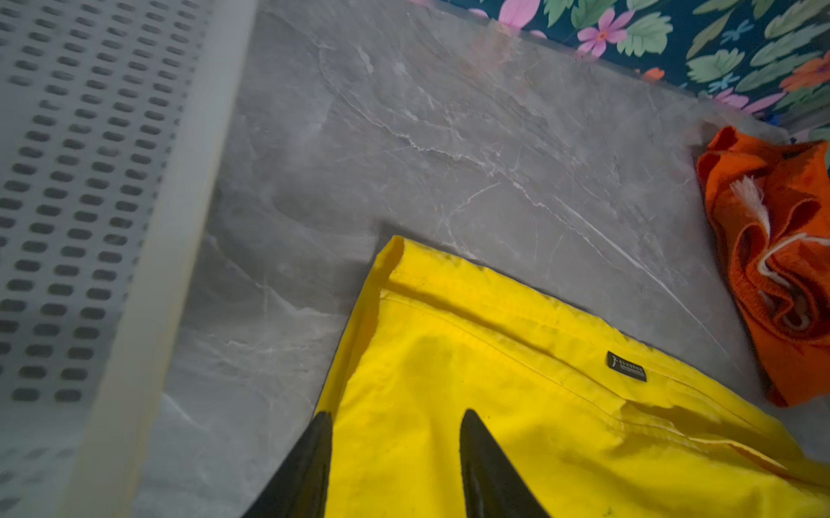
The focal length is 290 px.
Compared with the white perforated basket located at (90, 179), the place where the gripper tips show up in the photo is lower.
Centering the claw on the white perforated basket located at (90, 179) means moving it 171 millimeters left and 54 millimeters up.
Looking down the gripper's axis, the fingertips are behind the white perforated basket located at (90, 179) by 106 millimeters.
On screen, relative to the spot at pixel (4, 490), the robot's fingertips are higher.
